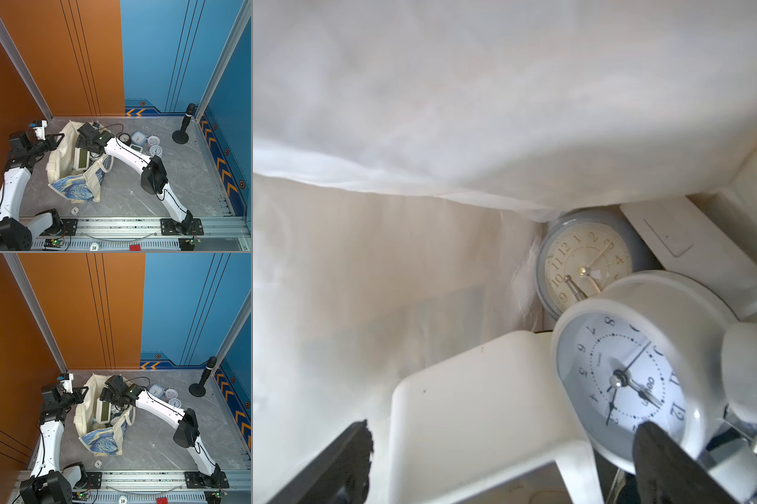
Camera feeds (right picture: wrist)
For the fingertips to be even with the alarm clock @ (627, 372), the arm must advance 0.045 m.
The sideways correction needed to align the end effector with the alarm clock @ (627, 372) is 0.058 m to the right.
